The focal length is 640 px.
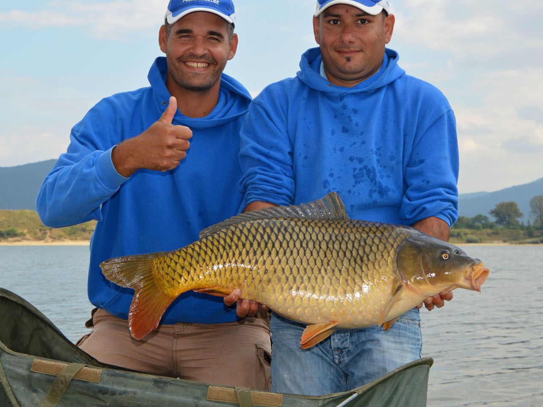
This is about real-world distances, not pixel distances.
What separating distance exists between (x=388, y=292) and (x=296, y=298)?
0.37 meters

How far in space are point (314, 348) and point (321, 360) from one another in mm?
61

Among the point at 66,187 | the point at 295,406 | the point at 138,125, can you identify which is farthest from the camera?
the point at 138,125

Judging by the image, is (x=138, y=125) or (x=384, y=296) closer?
(x=384, y=296)

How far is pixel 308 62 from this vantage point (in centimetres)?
347

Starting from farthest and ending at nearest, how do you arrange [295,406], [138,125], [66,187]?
[138,125]
[66,187]
[295,406]

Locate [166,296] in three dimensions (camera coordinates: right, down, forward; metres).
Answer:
(-0.46, 0.41, 2.81)

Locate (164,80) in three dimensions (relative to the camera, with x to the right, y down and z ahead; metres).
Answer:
(-0.69, -0.80, 4.12)

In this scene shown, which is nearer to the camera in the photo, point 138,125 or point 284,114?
point 284,114

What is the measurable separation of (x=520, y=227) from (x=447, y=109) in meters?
76.9

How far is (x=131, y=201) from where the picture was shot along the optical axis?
379cm

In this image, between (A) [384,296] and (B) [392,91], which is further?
(B) [392,91]

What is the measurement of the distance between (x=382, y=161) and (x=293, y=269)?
858 mm

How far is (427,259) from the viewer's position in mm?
2536

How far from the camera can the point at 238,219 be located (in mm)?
2777

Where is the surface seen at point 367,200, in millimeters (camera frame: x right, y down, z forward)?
(462, -16, 3113)

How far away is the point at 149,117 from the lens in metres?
3.96

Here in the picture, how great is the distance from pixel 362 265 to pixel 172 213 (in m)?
1.56

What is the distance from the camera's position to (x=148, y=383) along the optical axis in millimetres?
2478

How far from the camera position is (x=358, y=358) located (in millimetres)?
2958

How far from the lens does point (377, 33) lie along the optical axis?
125 inches

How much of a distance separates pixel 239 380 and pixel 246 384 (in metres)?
0.05

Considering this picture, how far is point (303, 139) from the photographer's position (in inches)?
128
